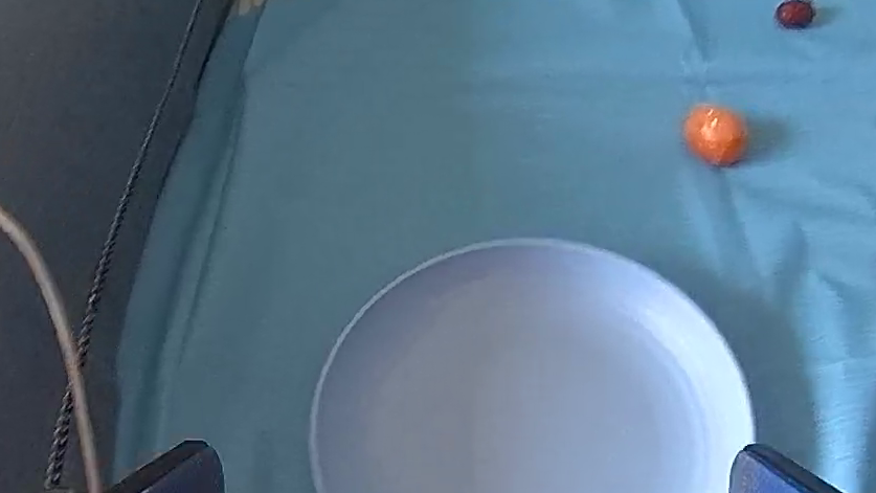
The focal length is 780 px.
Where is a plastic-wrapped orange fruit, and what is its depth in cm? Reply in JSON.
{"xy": [716, 131], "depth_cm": 44.7}
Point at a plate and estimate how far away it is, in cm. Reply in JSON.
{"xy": [531, 420], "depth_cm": 35.5}
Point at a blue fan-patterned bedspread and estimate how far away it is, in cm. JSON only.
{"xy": [461, 51], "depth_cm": 51.9}
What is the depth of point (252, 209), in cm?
42.5
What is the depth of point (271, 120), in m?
0.470
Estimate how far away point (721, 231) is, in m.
0.426
